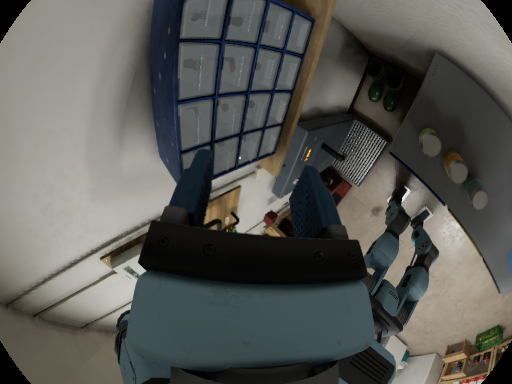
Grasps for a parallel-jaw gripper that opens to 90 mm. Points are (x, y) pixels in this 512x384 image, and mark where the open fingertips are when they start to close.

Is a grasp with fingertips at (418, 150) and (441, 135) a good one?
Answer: Yes

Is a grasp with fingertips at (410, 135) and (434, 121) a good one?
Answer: No

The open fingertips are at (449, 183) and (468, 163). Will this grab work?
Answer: Yes

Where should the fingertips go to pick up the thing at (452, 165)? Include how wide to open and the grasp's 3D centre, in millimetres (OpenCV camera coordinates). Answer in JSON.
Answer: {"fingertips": [[445, 177], [466, 159]], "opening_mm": 85, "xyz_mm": [531, -61, 252]}

